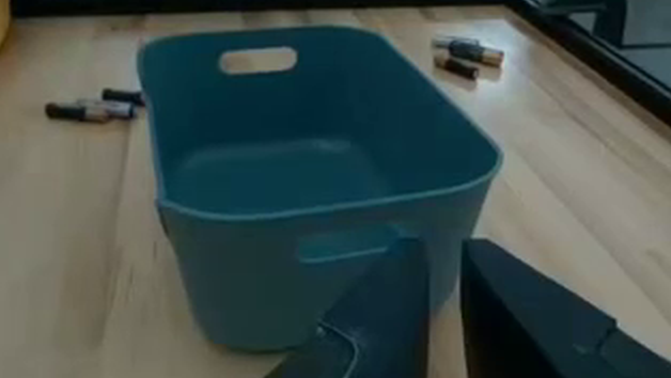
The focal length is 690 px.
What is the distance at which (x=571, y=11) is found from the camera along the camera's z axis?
68.1 cm

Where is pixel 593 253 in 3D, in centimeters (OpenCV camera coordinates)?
(13.8, 3.4, 36.8)

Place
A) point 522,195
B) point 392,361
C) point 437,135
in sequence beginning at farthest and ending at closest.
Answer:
point 522,195
point 437,135
point 392,361

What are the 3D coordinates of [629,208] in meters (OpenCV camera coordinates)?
(0.175, 0.011, 0.406)

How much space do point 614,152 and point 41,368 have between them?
1.214 ft

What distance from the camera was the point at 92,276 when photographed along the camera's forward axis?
34.6 centimetres

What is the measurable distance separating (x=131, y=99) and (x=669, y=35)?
334.1cm

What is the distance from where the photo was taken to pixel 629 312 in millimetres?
328

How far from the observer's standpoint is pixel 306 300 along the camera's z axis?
0.268 m

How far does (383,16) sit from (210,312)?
0.516 metres

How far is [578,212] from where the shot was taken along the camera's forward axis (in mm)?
403

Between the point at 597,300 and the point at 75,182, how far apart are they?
0.299m

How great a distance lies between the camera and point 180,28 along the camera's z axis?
0.668 metres

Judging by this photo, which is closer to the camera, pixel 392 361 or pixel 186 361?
pixel 392 361

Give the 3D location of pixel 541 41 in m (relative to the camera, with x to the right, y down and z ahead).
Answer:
(0.201, -0.143, 0.661)

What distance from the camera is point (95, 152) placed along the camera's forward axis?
45.2 cm

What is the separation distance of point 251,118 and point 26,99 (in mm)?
195

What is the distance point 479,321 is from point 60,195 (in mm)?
357

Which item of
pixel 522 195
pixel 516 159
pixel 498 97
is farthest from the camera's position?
pixel 498 97

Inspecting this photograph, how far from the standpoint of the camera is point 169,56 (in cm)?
39.5

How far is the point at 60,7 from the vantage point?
0.689m

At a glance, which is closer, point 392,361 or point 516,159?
point 392,361

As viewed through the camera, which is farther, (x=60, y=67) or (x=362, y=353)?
(x=60, y=67)
